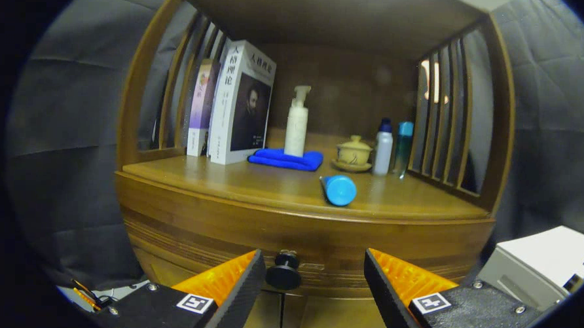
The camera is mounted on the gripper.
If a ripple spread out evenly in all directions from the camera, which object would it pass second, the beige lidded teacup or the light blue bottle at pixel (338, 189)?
the beige lidded teacup

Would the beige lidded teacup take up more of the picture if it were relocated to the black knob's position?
yes

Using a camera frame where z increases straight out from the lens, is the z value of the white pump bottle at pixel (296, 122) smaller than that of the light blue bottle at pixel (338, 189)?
no

